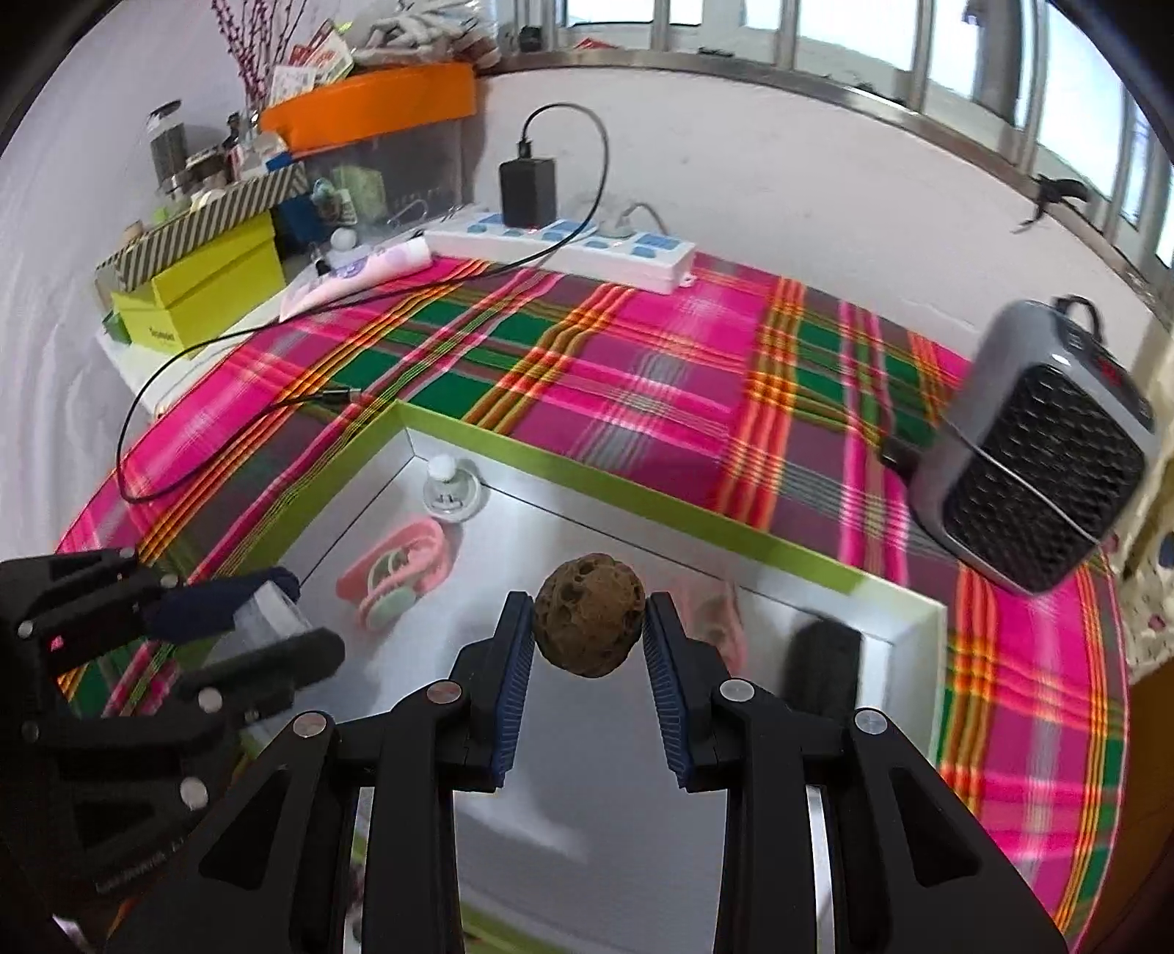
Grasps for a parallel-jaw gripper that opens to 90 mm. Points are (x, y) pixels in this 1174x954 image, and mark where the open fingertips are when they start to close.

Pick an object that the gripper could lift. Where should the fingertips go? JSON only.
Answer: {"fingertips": [[364, 549], [440, 616]]}

